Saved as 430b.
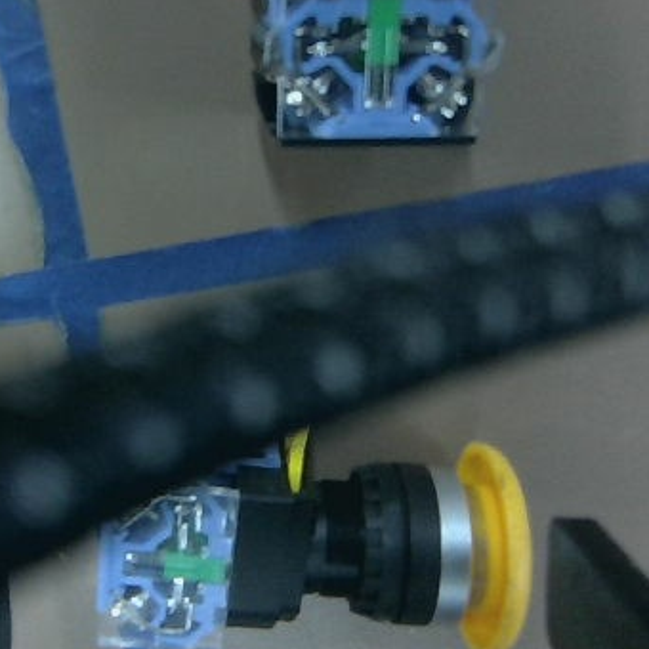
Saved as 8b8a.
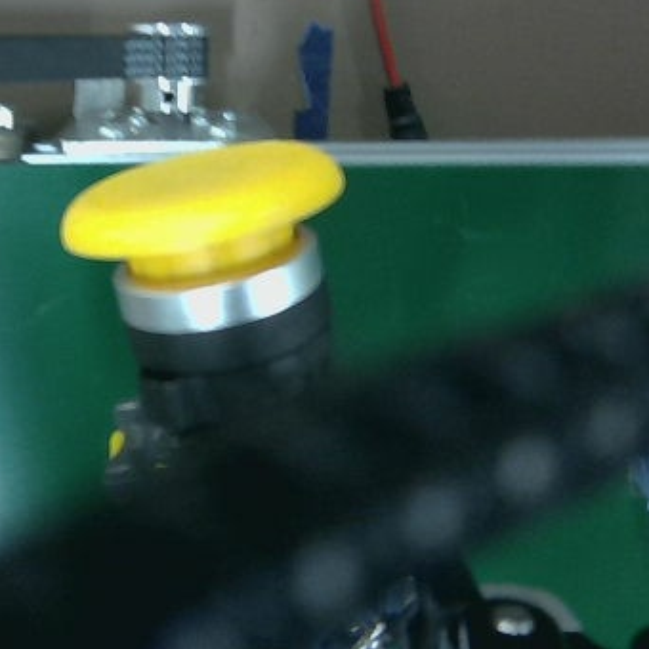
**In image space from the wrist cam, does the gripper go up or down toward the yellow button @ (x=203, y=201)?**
The answer is up.

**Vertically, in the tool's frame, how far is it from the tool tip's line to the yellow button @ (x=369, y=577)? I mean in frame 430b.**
About 7 mm down.

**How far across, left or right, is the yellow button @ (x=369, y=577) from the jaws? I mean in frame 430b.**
18 mm right or so.

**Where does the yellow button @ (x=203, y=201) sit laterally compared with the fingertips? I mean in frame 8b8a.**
12 mm left, roughly.

